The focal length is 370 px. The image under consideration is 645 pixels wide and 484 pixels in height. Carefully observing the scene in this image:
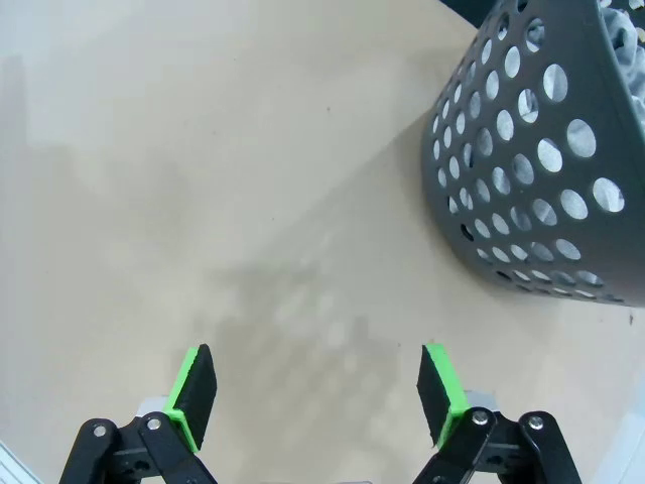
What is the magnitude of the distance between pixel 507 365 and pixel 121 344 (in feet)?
0.955

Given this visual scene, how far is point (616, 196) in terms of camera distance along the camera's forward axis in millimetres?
98

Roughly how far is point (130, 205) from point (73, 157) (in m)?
0.067

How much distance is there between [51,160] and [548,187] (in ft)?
1.043

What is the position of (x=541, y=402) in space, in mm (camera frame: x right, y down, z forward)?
(194, 134, 264)

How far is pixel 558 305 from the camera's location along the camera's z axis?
0.280m

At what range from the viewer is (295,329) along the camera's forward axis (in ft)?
0.779

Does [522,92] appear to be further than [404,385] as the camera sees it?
No

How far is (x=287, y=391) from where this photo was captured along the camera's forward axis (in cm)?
23.1

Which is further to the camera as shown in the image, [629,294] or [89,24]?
[89,24]

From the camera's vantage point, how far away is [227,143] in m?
0.246

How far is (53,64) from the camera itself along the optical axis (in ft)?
0.746

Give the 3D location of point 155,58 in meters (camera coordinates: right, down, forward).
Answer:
(-0.134, -0.155, 0.244)

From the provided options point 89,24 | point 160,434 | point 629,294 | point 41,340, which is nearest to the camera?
point 160,434

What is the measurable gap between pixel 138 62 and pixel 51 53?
0.100 meters

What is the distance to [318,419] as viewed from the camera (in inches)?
9.12

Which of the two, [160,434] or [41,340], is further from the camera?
[41,340]

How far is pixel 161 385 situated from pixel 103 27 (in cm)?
30.3

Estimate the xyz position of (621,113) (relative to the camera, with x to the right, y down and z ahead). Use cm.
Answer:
(9.4, -4.3, 8.1)

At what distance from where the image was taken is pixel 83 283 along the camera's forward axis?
215 mm

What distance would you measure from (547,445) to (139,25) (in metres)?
0.373

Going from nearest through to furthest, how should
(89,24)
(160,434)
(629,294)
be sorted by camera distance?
(160,434) → (629,294) → (89,24)

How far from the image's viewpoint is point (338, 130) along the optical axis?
262mm
